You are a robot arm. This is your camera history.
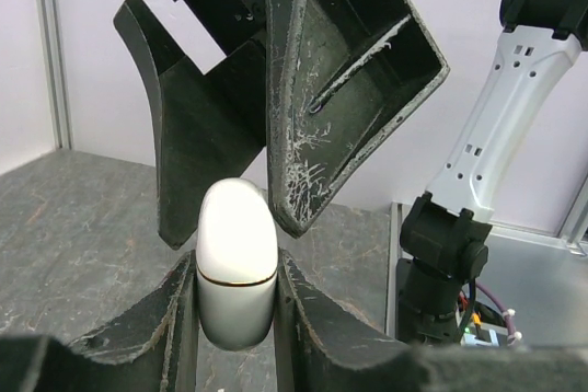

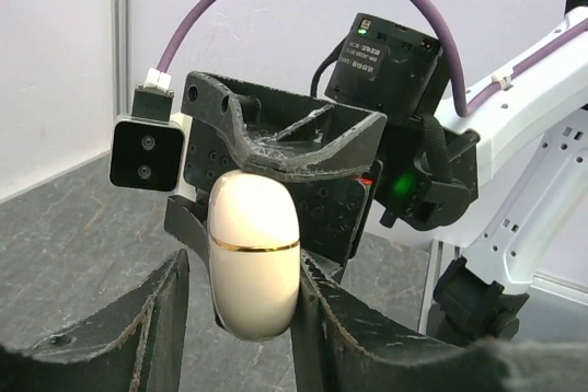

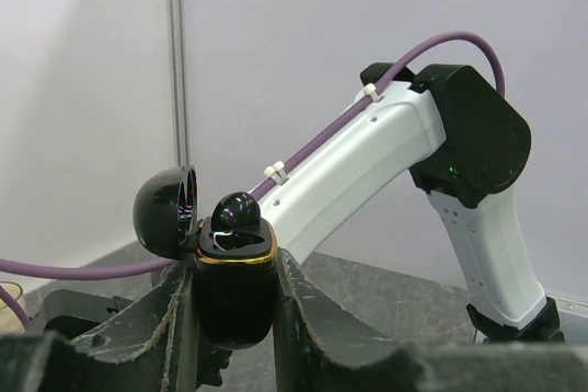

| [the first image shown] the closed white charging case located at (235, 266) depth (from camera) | 11.1 cm. |
